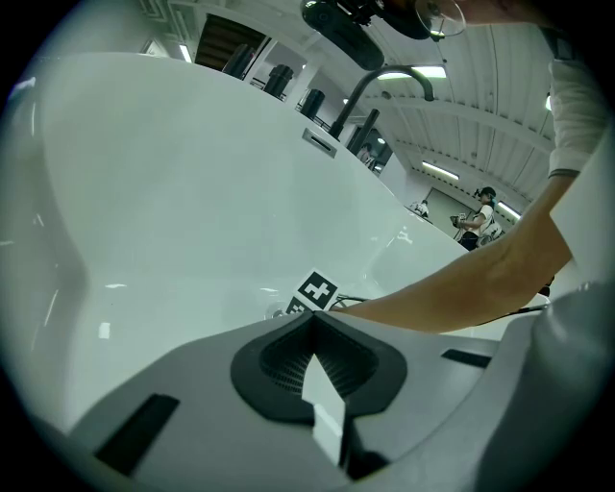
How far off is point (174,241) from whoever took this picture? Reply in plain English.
Seen from the camera, point (174,241) lies at a depth of 10.2 in.
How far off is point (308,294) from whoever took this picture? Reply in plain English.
Seen from the camera, point (308,294) lies at a depth of 9.3 in.
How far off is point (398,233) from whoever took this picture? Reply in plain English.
Seen from the camera, point (398,233) lies at a depth of 29.0 in.
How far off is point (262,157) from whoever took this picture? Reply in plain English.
Seen from the camera, point (262,157) lies at a depth of 10.9 in.
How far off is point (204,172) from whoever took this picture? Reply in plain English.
Seen from the camera, point (204,172) lies at a depth of 9.1 in.
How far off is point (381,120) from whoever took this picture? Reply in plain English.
Seen from the camera, point (381,120) lies at a depth of 117.2 in.
